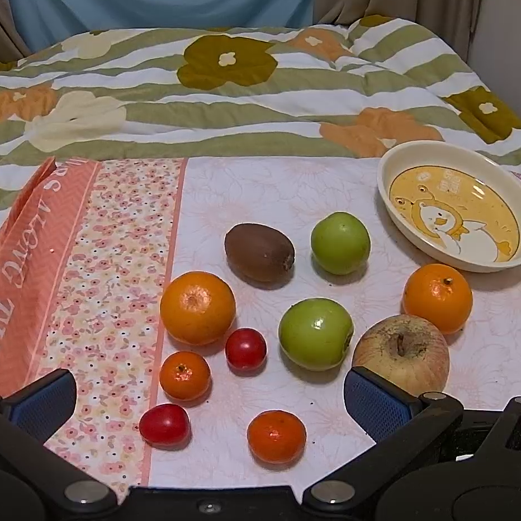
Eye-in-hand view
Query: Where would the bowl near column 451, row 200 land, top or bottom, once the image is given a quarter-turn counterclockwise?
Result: top
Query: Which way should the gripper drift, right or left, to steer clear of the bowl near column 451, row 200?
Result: left
